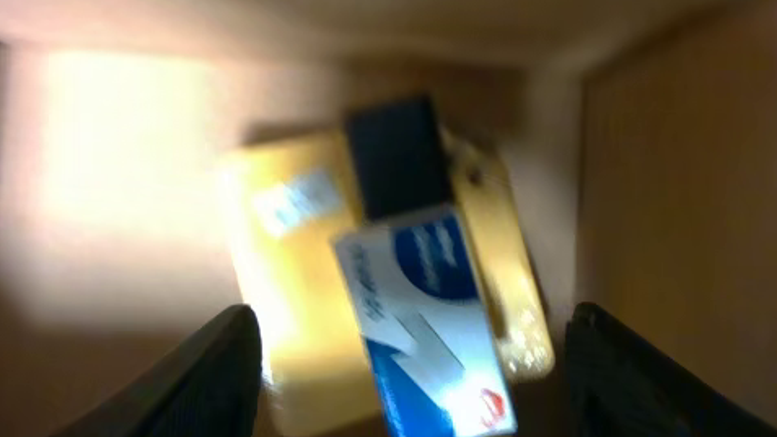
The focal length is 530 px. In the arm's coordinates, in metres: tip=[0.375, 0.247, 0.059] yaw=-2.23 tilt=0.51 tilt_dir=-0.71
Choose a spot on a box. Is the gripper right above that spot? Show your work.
Box: pixel (408, 268)
Going straight down, the gripper lands at: (405, 318)
Error right in the image ~ 0.000 m
Error up in the image ~ 0.011 m
Image right, in the arm's axes = (cos(yaw), sin(yaw)) = (cos(-2.23), sin(-2.23)) = (-0.612, -0.790)
Image up, in the arm's axes = (-sin(yaw), cos(yaw)) = (0.790, -0.612)
Move = error right * image right + error up * image up = 0.000 * (-0.612, -0.790) + 0.011 * (0.790, -0.612) = (0.009, -0.007) m
Target = tip + move = (0.375, 0.247) + (0.009, -0.007) = (0.384, 0.240) m
Length of the move = sqrt(0.009**2 + (-0.007)**2) = 0.011 m
Lined up (within 0.02 m)? 0.011 < 0.02, so yes
